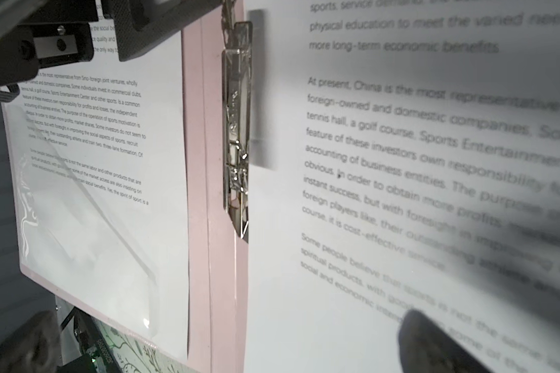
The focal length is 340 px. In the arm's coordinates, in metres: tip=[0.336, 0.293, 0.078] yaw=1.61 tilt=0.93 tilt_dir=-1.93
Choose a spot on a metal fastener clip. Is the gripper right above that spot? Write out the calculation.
Metal fastener clip: pixel (238, 123)
Spot straight below the gripper: (356, 253)
Gap right in the image ≈ -0.057 m
Gap up in the image ≈ 0.044 m
Image right, in the arm's axes = (cos(yaw), sin(yaw)) = (cos(1.61), sin(1.61)) = (-0.039, 0.999)
Image up, in the arm's axes = (-sin(yaw), cos(yaw)) = (-0.999, -0.039)
Move = gap right × image right + gap up × image up = -0.057 × (-0.039, 0.999) + 0.044 × (-0.999, -0.039) = (-0.042, -0.059) m
Target = tip + move = (0.336, 0.293) + (-0.042, -0.059) = (0.294, 0.234) m
Distance to move = √((-0.042)² + (-0.059)²) = 0.072 m
Lined up (within 0.02 m)? 0.072 ≥ 0.02, so no
